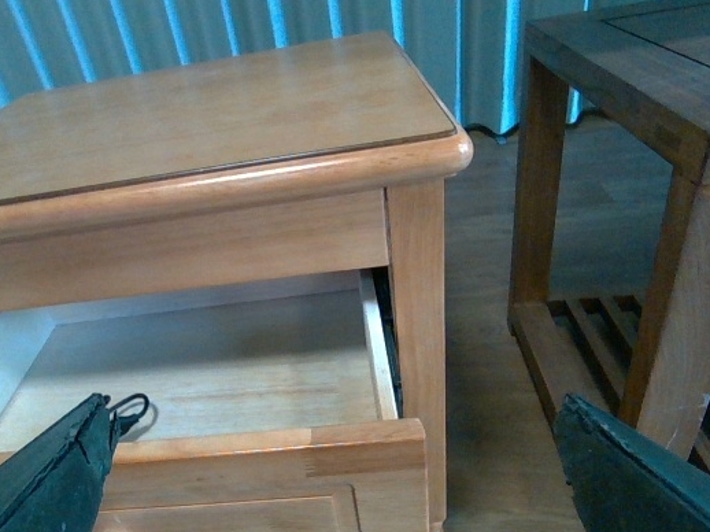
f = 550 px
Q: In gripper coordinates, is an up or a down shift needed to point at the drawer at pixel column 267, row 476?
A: down
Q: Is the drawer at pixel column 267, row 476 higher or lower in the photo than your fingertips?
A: lower
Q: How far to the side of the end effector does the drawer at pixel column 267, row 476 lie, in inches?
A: 0.5in to the left
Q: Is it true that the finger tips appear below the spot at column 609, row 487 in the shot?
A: no
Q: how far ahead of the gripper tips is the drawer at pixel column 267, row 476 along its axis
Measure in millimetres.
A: 121mm
